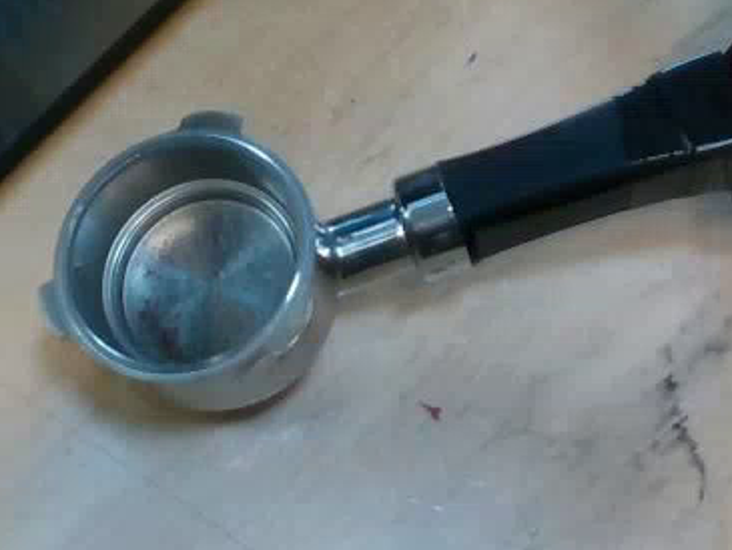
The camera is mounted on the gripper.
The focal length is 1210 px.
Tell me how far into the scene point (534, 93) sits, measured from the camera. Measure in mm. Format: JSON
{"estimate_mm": 340}

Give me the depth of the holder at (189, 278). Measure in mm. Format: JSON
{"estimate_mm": 290}

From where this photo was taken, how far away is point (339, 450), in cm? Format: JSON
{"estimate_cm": 29.1}

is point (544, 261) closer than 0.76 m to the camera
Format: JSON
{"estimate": true}

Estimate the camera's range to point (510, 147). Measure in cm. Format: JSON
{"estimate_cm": 28.1}

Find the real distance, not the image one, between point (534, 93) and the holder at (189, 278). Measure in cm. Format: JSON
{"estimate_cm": 11.4}

